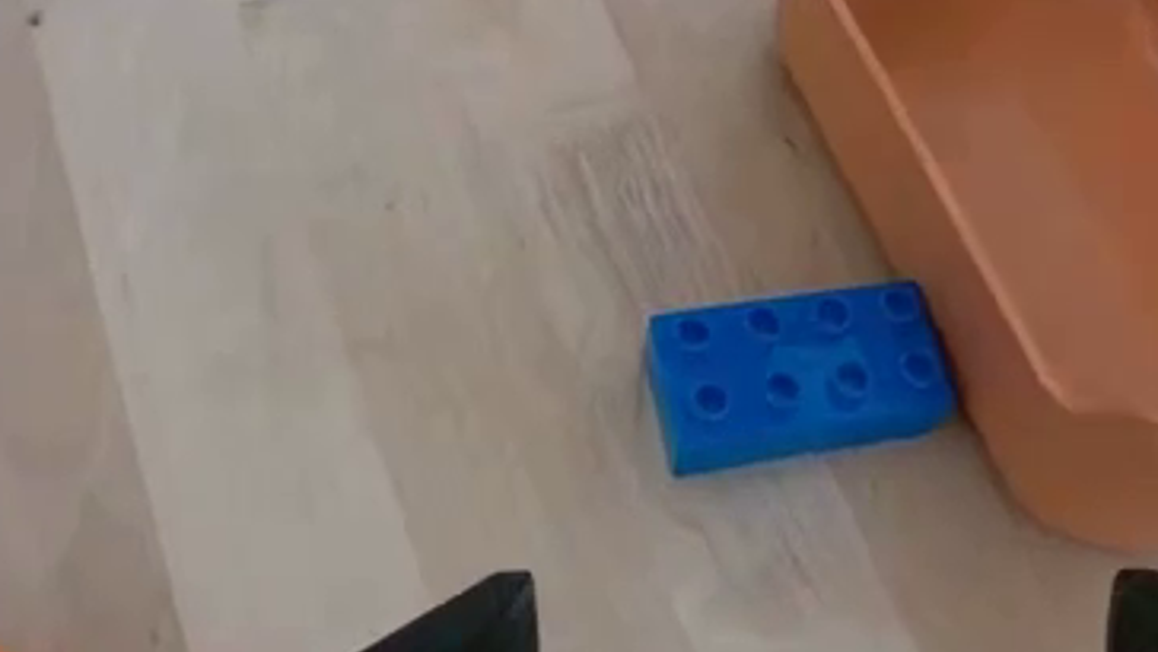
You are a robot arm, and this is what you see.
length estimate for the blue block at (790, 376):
65mm
